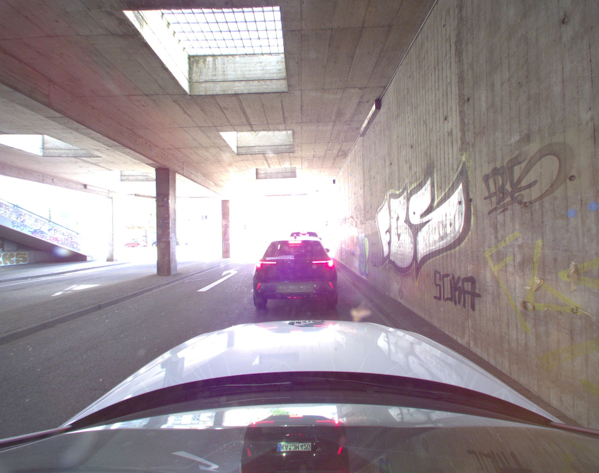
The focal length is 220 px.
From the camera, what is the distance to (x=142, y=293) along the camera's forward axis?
6.08m

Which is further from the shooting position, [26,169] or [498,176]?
[26,169]

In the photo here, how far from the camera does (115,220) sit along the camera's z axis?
1583cm

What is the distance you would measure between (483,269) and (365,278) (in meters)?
4.82

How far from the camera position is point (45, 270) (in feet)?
38.3

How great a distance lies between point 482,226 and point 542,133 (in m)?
1.00

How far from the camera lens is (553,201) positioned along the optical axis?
6.00ft

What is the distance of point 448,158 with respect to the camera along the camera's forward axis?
3122 mm

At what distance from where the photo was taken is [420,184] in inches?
155

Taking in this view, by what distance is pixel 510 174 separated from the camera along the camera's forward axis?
2.20 m

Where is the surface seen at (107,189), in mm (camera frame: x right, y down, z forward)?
(-13119, -3019, 14972)

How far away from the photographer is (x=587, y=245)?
1627 mm

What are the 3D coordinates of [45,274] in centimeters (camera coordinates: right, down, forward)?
(-1231, 183, 1069)

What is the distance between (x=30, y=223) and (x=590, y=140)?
20.2 meters

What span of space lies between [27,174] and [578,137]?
59.3 feet

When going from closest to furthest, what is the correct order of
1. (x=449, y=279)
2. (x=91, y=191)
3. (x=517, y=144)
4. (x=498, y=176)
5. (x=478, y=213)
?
(x=517, y=144), (x=498, y=176), (x=478, y=213), (x=449, y=279), (x=91, y=191)

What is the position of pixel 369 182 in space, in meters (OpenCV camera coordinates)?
(1.98, -1.57, 6.77)

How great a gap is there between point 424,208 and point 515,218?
5.42 feet

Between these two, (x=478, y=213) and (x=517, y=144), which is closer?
(x=517, y=144)

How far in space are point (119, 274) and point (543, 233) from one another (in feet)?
42.0

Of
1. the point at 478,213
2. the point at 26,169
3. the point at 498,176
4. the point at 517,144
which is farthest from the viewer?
the point at 26,169

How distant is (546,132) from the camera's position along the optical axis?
6.15 feet

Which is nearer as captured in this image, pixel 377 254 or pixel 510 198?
pixel 510 198
